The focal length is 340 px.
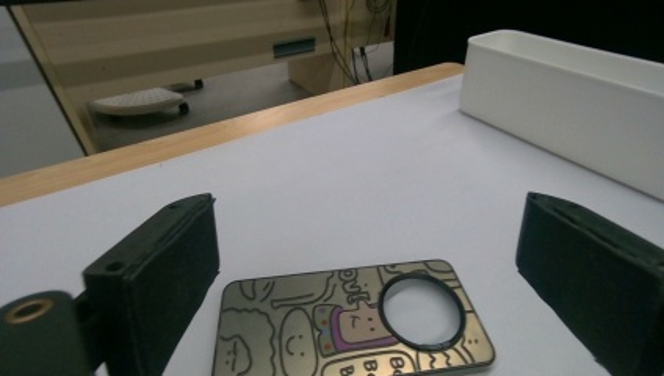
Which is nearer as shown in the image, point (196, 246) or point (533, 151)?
point (196, 246)

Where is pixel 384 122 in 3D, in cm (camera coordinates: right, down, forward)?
(6.8, -8.6, 44.8)

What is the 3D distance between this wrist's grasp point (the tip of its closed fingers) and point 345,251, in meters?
0.167

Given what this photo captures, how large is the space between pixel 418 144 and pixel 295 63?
181.9 centimetres

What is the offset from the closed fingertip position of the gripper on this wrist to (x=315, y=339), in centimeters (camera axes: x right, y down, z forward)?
(-2.0, 8.4, 9.1)

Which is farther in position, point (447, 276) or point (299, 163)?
point (299, 163)

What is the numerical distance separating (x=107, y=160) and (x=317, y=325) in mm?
344

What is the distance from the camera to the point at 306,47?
155.3 centimetres

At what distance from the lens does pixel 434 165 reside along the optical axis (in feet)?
1.221

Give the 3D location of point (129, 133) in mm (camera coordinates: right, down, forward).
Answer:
(-980, -263, 1630)

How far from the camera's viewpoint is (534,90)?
0.371 m

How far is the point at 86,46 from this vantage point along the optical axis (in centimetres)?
112.3

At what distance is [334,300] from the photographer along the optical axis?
226 millimetres

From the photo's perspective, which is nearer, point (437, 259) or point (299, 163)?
point (437, 259)

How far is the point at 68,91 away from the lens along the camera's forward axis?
1152 mm

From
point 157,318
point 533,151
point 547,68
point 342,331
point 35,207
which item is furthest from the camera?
point 533,151

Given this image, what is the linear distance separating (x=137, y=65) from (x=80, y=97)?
0.221 metres

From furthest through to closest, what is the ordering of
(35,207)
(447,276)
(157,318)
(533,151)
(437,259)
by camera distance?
(533,151)
(35,207)
(437,259)
(447,276)
(157,318)

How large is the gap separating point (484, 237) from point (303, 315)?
0.553ft

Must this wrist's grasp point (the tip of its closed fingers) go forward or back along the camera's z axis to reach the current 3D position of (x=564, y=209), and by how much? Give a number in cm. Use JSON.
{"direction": "back", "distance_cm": 3.3}

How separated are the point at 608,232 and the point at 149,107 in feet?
6.200

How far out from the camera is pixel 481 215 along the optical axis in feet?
1.015

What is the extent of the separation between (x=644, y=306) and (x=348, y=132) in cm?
38.0

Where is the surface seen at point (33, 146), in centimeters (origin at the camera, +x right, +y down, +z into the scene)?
(-101.4, -14.2, 114.4)

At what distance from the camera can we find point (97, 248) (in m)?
0.274

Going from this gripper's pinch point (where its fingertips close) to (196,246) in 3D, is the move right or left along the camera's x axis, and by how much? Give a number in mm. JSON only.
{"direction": "left", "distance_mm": 44}

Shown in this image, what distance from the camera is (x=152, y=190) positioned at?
1.094ft
